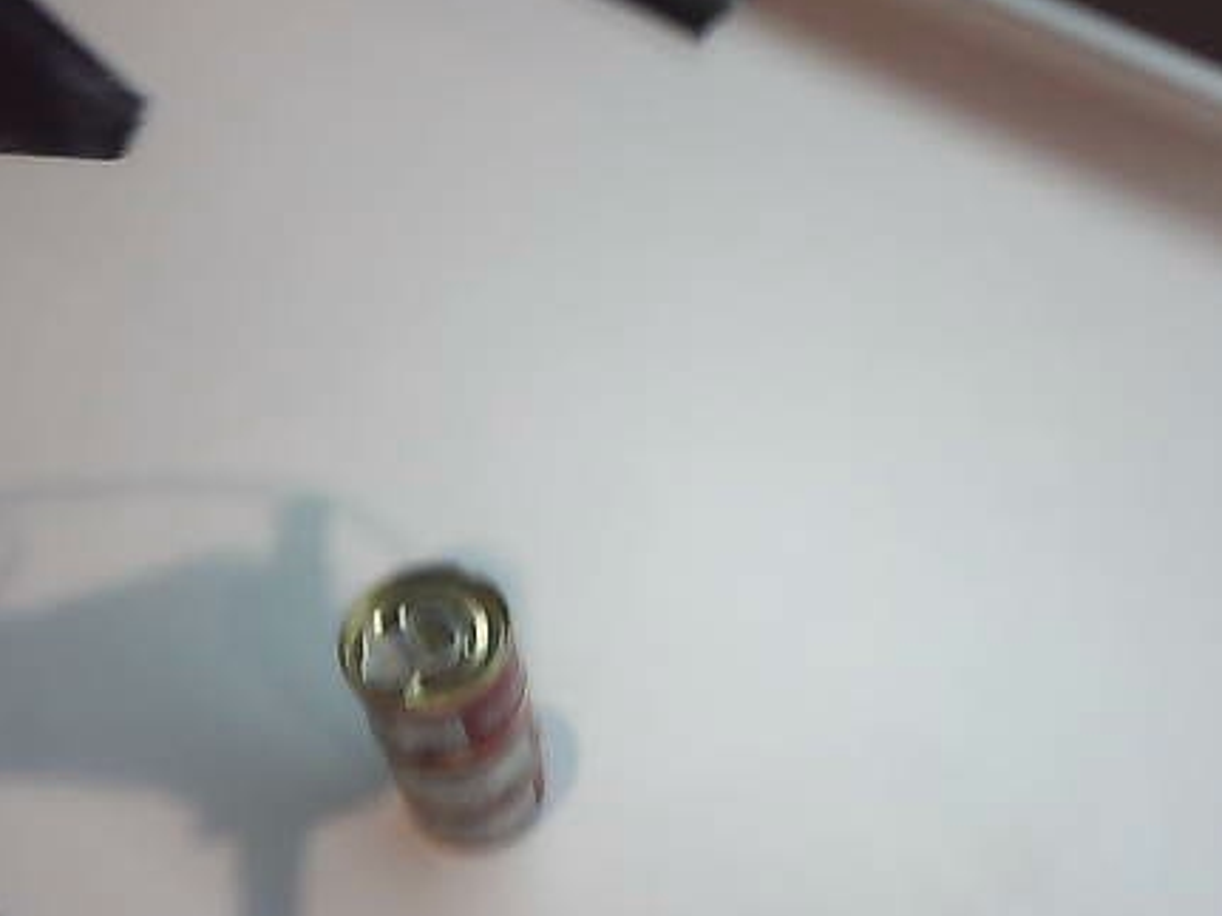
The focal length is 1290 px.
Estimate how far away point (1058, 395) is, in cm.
62.5
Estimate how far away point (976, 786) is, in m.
0.508
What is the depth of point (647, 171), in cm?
70.2
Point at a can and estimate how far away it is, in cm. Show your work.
Location: (426, 653)
Edges: (370, 725), (527, 684)
Size in pixels = √((527 − 370)² + (725 − 684)²) = 162 px
Actual size ≈ 5.1 cm
Distance = focal length × actual size / size in pixels = 1290 × 5.1 / 162 = 40.6 cm
